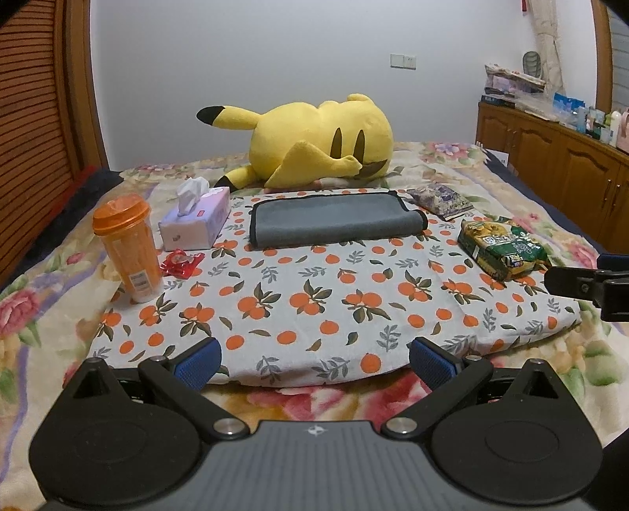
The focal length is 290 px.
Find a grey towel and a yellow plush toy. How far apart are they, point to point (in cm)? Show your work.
Grey towel: at (313, 219), depth ≈ 51.5 cm
Yellow plush toy: at (300, 142), depth ≈ 61.0 cm
Offset across the image ≈ 19.7 cm
Depth offset = 61.0 − 51.5 = 9.5 cm
Distance = √(offset across the image² + depth offset²) = √(19.7² + 9.5²) = 21.9 cm
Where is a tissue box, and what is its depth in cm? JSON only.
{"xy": [195, 231], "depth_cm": 45.2}
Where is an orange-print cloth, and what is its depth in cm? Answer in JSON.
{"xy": [335, 313], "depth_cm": 34.6}
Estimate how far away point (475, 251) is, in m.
0.423
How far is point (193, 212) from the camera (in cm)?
45.8
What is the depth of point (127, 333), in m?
0.312
